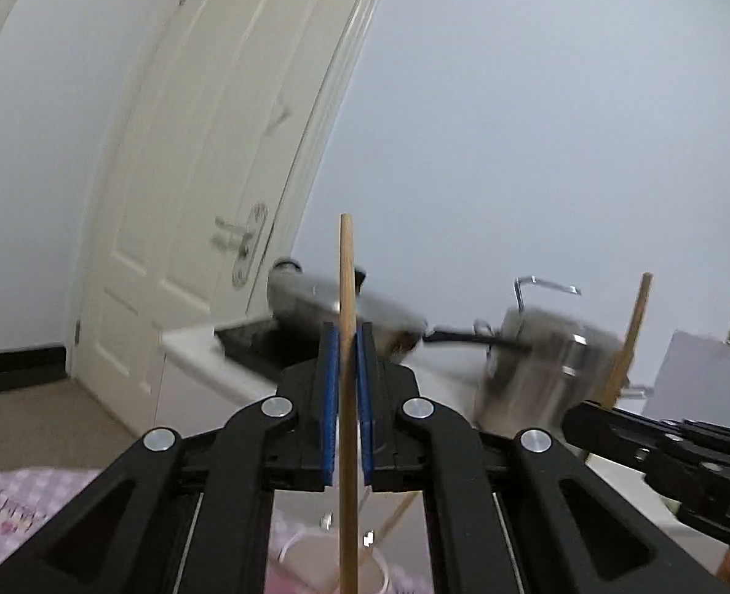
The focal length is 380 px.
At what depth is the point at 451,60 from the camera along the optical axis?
0.870 meters

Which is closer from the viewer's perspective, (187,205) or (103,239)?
(187,205)

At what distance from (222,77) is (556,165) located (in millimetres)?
1077

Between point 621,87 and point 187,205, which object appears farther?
point 187,205

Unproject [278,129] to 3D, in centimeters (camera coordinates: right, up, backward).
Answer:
(-25.2, 48.1, -100.7)

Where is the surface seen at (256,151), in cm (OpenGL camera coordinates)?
(-32.0, 42.3, -103.1)

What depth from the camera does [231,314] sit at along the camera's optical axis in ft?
3.567

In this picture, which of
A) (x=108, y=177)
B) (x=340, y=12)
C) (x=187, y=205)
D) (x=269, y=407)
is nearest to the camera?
(x=269, y=407)

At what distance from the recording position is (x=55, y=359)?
1294mm

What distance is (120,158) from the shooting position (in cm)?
119.0

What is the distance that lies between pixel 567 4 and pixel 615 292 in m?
0.840

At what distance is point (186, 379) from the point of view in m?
0.549

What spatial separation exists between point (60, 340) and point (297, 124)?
1.424m

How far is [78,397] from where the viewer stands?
1.258 meters

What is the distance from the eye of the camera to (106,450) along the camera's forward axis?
1080 mm

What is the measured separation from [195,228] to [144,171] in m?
0.356

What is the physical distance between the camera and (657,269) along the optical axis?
77.5 centimetres

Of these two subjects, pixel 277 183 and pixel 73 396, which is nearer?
pixel 277 183

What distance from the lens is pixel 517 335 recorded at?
0.610 m

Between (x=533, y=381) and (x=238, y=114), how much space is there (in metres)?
1.080

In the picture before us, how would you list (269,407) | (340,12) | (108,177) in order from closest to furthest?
(269,407), (340,12), (108,177)

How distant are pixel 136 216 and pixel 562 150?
4.558 feet

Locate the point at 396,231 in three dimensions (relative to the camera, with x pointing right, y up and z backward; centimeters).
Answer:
(8.0, 16.3, -94.7)
